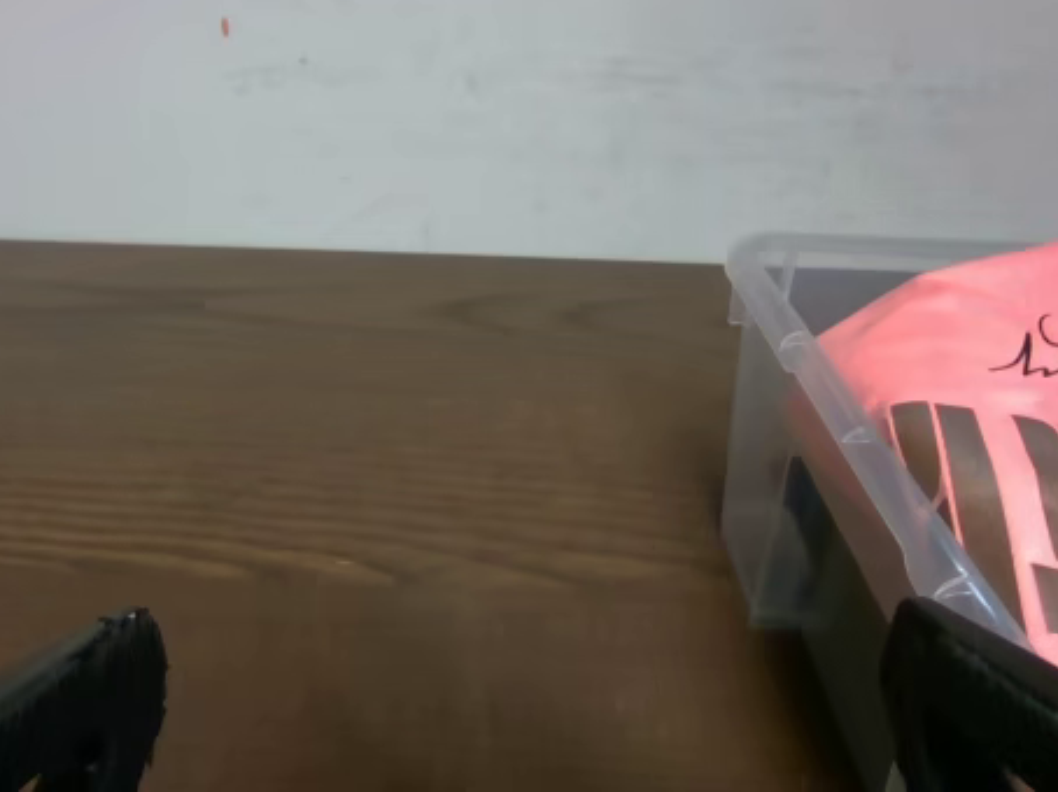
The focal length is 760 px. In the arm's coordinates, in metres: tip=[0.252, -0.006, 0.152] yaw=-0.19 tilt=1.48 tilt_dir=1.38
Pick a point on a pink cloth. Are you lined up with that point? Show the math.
Pink cloth: at (1033, 334)
Going straight down, the gripper lands: below the picture
Error right in the picture ≈ 0.143 m
Error up in the picture ≈ 0.115 m
Picture right, in the arm's axes = (cos(yaw), sin(yaw)) = (cos(-0.19), sin(-0.19)) = (0.982, -0.189)
Picture up, in the arm's axes = (-sin(yaw), cos(yaw)) = (0.189, 0.982)
Move = error right × picture right + error up × picture up = 0.143 × (0.982, -0.189) + 0.115 × (0.189, 0.982) = (0.162, 0.086) m
New position = tip + move = (0.252, -0.006) + (0.162, 0.086) = (0.414, 0.080) m
Distance to move = √(0.162² + 0.086²) = 0.183 m
Lined up (within 0.02 m)? 0.183 ≥ 0.02, so no
